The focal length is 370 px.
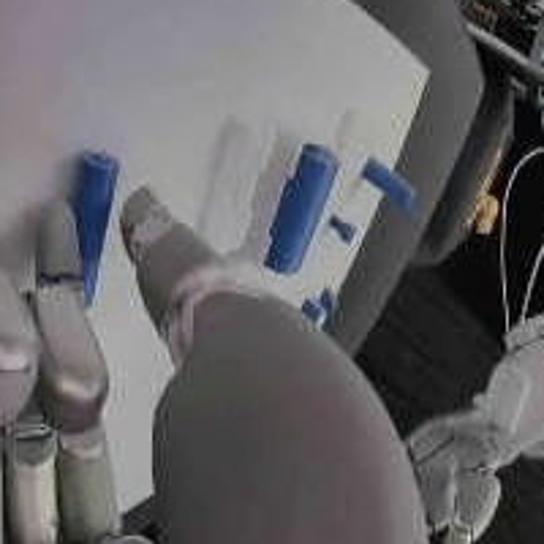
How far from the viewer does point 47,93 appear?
0.10 metres

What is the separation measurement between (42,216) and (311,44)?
15.4 cm

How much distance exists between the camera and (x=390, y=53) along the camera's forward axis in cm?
27.1

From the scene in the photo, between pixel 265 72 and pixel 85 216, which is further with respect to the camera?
pixel 265 72

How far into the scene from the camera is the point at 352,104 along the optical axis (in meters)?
0.25

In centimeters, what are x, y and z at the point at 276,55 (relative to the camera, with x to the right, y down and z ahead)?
(0.7, -8.3, 17.4)

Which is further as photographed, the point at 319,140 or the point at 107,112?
the point at 319,140

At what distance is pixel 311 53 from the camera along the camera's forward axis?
195 millimetres

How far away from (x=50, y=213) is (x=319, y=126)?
0.559 ft

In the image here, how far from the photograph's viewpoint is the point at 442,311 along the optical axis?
265.6 cm

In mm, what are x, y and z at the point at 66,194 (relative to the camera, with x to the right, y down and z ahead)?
(-71, -24, 117)

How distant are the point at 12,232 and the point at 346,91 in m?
0.21

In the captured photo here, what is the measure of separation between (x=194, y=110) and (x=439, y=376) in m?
2.16

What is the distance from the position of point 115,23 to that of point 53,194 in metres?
0.05

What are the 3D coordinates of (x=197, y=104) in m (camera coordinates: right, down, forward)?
(-0.028, -0.056, 0.148)

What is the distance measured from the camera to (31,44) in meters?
0.09

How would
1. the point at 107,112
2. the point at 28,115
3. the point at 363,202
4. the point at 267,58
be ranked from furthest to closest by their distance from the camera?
the point at 363,202
the point at 267,58
the point at 107,112
the point at 28,115

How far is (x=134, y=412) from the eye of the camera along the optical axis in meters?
0.22

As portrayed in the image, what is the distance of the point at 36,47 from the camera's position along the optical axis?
0.09m

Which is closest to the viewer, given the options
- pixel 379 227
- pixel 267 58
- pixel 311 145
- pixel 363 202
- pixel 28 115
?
pixel 28 115

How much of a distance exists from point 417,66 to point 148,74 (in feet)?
0.95

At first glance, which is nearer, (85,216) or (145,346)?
(85,216)

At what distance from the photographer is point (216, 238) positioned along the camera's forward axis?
19.7cm
